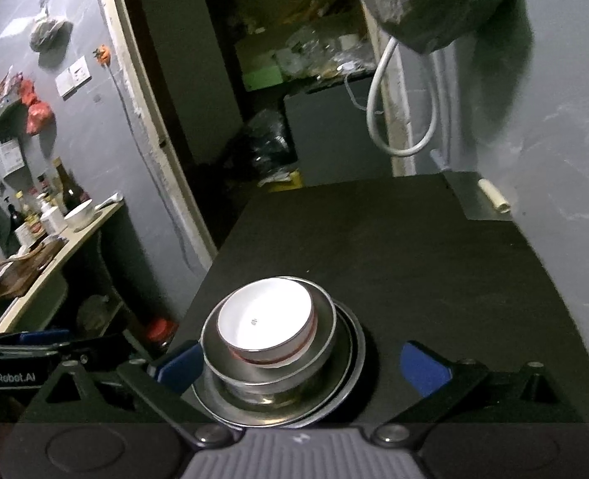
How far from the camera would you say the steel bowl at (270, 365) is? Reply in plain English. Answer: The depth is 9.5 inches.
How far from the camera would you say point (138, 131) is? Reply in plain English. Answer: The depth is 34.3 inches.
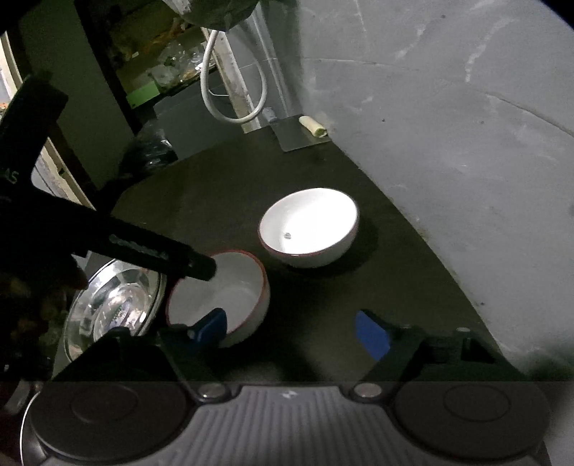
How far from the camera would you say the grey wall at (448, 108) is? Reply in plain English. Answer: The depth is 5.0 inches.
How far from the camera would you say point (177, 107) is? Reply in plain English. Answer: The depth is 38.5 inches.
